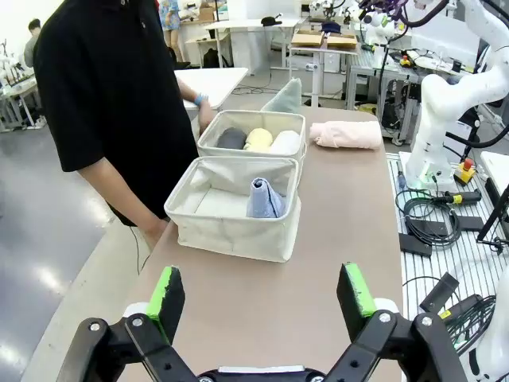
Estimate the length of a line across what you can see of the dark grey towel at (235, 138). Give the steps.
True size: about 8.7 cm
Edge pixels: (219, 137), (246, 139)
Apparent size = sqrt((246 - 219)^2 + (139 - 137)^2) = 27 px
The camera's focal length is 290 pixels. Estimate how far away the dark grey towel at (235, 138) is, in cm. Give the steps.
Depth = focal length * true size / apparent size = 290 * 8.7 / 27 = 93.4 cm
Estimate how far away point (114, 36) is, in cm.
53.5
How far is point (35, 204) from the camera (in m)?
2.258
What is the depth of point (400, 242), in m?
0.799
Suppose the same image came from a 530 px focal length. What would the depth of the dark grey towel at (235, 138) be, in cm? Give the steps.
Depth = focal length * true size / apparent size = 530 * 8.7 / 27 = 170.8 cm
